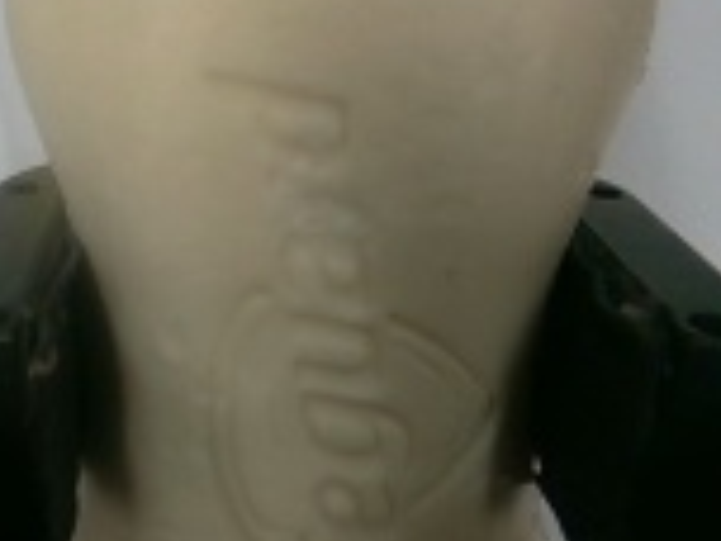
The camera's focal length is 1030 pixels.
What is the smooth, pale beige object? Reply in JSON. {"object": "bar of soap"}
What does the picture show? A close-up of a pale beige bar of soap with molded lettering, between two black gripper jaws against a plain light background.
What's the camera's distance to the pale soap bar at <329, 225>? 0.064m.
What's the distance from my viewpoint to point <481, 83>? 0.063m.
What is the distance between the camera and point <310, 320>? 0.067m.
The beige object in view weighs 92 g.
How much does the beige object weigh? 92 g
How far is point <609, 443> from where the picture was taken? 0.077m.
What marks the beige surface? Molded lettering and a shield-like outline
